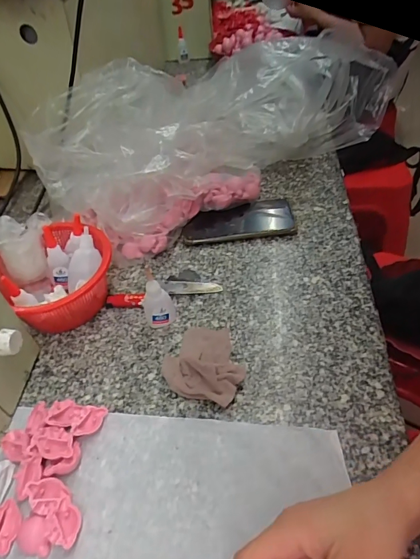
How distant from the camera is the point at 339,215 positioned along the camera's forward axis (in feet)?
1.951

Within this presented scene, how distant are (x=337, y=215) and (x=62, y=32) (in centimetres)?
46.8

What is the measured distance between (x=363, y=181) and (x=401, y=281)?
0.433 metres

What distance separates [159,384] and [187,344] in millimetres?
51

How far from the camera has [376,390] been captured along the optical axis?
1.300ft

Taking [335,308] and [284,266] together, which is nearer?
[335,308]

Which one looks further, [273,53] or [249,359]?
[273,53]

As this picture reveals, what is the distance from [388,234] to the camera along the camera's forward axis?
1186 millimetres

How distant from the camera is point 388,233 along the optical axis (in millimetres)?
1184

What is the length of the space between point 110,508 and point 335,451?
0.673 ft

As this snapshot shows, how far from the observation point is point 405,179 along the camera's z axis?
112.9cm

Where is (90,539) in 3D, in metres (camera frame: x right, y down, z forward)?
(-0.098, 0.215, 0.326)

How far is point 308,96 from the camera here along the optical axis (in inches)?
25.03

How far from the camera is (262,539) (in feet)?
0.824

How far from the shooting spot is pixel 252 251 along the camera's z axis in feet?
1.827

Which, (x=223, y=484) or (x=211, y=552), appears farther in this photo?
(x=223, y=484)

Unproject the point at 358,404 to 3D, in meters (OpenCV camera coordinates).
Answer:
(0.146, 0.123, 0.388)

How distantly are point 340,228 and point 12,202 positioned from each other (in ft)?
1.796

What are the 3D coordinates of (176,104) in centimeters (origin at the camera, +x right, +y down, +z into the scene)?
(-5.5, -28.5, 64.5)

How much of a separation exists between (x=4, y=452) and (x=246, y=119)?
1.784ft

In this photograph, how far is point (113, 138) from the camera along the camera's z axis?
1.735ft

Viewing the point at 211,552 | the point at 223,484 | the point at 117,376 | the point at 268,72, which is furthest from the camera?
the point at 268,72

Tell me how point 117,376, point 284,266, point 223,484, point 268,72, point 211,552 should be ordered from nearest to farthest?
point 211,552, point 223,484, point 117,376, point 284,266, point 268,72
